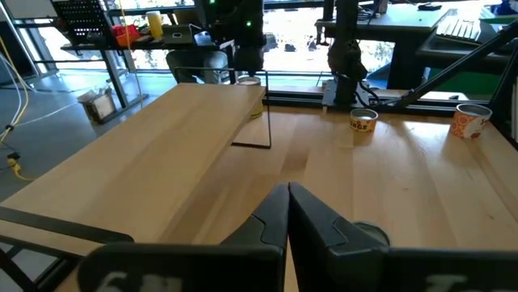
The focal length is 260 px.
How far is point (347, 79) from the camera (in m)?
0.697
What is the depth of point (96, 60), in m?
3.529
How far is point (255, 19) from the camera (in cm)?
49.9
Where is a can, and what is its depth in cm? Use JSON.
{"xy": [472, 116], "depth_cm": 56.3}
